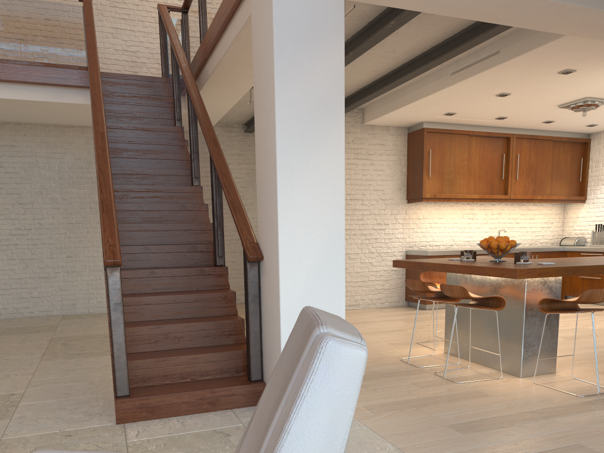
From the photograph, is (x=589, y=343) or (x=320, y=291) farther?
(x=589, y=343)

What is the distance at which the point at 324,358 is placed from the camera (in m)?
0.89

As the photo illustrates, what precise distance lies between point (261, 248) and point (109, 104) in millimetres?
3947

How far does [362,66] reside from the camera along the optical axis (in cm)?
627

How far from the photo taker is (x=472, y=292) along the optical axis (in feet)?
15.3

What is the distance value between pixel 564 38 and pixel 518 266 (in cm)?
224

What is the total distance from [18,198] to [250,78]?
4.27 meters

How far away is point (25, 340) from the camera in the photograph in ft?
19.7

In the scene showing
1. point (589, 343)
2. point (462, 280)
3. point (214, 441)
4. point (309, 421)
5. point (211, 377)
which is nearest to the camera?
point (309, 421)

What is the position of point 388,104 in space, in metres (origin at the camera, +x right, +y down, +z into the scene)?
(1.19, -1.63, 7.55)

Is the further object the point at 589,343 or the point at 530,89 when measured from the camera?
the point at 530,89

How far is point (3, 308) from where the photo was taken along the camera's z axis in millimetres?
7744

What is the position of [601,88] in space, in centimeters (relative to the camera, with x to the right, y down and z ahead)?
(352, -158, 648)

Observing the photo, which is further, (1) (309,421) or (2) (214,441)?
(2) (214,441)

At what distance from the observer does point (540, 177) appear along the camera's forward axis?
29.2 feet

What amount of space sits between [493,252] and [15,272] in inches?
269

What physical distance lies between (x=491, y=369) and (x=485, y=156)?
4.98 metres

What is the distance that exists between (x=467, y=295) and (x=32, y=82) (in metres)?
5.77

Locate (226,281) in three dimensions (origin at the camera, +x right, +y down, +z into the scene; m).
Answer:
(-0.64, 0.47, 4.42)

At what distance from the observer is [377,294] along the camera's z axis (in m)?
8.26

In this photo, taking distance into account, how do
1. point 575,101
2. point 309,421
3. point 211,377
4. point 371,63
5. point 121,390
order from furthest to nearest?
point 575,101, point 371,63, point 211,377, point 121,390, point 309,421

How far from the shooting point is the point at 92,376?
4334mm

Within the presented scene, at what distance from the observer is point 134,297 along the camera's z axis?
3.91 m
